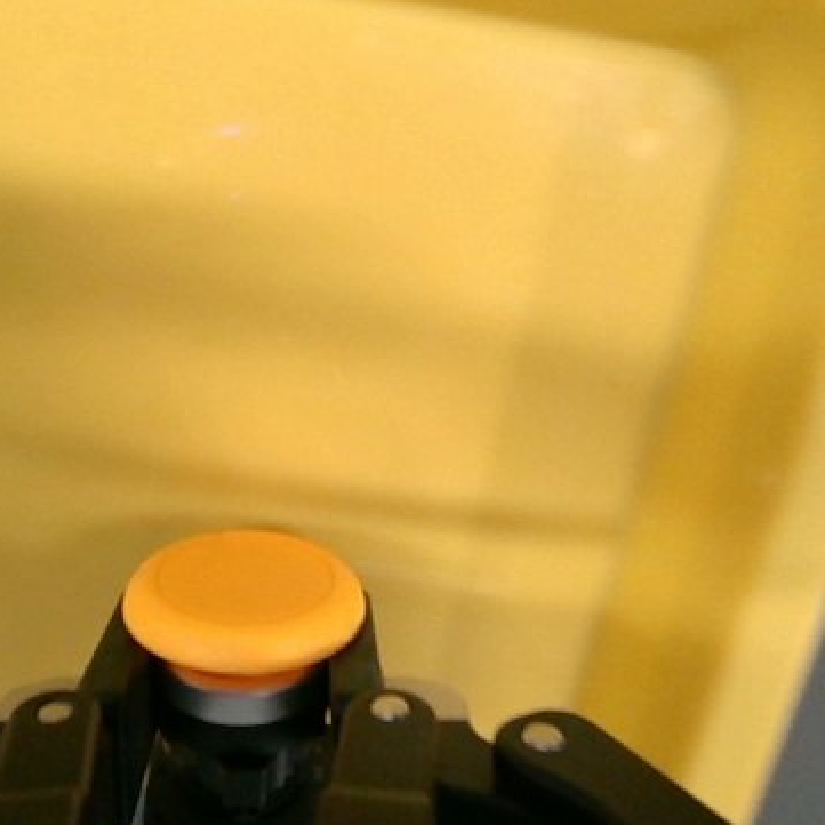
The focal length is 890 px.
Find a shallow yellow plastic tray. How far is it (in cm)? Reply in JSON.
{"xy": [455, 190], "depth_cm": 15.6}
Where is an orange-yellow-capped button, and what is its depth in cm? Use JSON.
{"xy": [238, 604], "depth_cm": 13.5}
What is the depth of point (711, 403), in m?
0.161
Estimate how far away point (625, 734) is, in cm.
17.8
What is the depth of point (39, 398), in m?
0.164
